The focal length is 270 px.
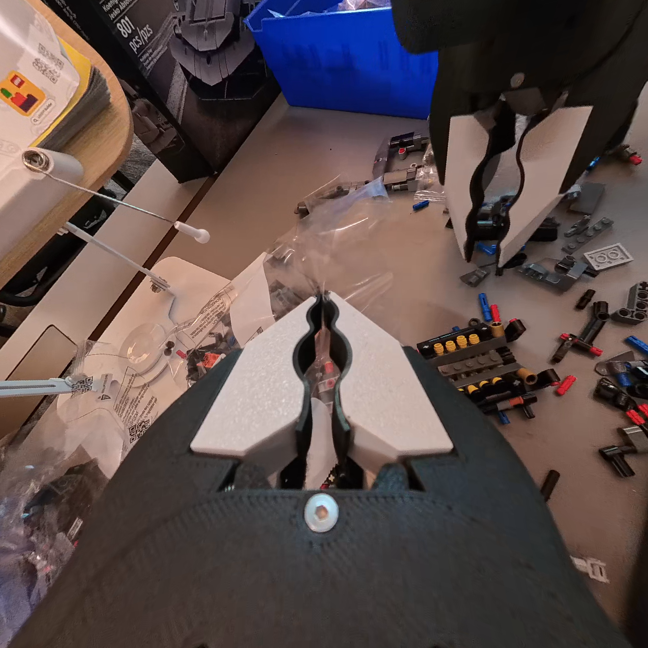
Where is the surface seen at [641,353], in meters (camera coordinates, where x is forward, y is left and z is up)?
(0.181, -0.211, -0.020)

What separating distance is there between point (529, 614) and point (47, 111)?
266 mm

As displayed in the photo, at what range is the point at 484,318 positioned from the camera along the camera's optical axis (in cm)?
21.6

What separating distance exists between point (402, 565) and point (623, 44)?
0.661 feet

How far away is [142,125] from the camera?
34.6 cm

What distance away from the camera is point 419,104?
307 mm

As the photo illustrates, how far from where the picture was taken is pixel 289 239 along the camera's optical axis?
0.31 m

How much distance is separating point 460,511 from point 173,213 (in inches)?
18.74

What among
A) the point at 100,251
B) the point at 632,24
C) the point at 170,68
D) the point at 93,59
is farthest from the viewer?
the point at 100,251

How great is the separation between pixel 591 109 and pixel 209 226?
36.9 centimetres

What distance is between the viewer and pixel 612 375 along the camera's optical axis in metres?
0.18

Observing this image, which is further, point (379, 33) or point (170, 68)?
point (170, 68)

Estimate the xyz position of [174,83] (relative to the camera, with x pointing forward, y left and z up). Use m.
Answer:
(0.323, 0.178, 0.285)

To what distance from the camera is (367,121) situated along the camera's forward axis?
351 mm

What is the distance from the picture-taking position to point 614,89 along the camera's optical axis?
0.394 feet

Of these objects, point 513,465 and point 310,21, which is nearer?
point 513,465

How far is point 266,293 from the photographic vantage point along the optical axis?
0.20 meters

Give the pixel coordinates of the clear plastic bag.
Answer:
(336, 242)
